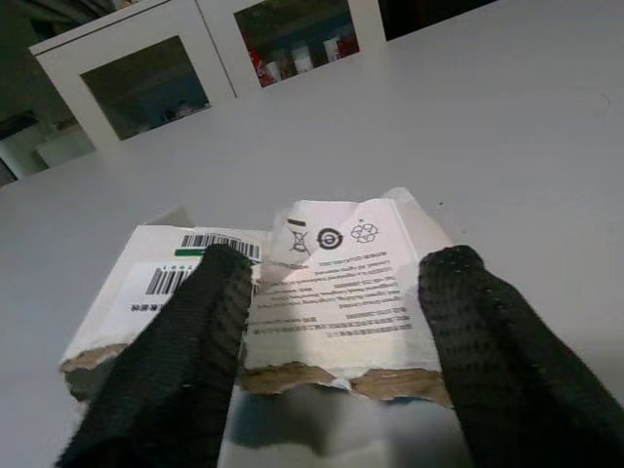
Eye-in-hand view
* **the cardboard at (331, 284) range from camera:** 125 mm.
* **the spot at (328, 231) depth (from camera):** 144 mm.
* **farther target (the spot at (420, 193), the spot at (423, 385)):** The spot at (420, 193).
* **viewer distance to the spot at (235, 51):** 866 mm.
* **the spot at (551, 352) distance from viewpoint:** 63 mm.
